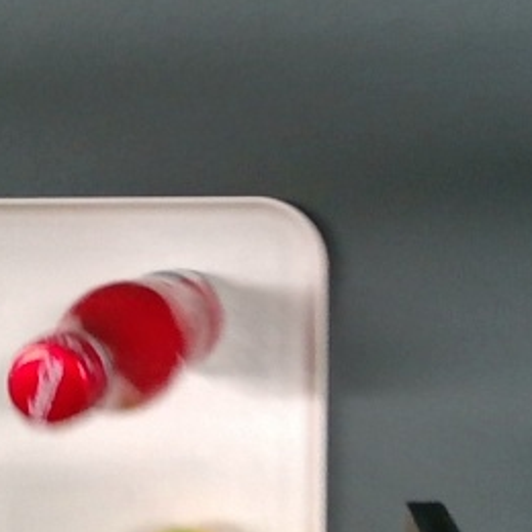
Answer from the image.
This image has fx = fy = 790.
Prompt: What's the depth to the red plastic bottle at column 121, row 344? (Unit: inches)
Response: 10.7 inches.

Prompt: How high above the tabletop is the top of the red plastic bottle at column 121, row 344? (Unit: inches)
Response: 7.0 inches.

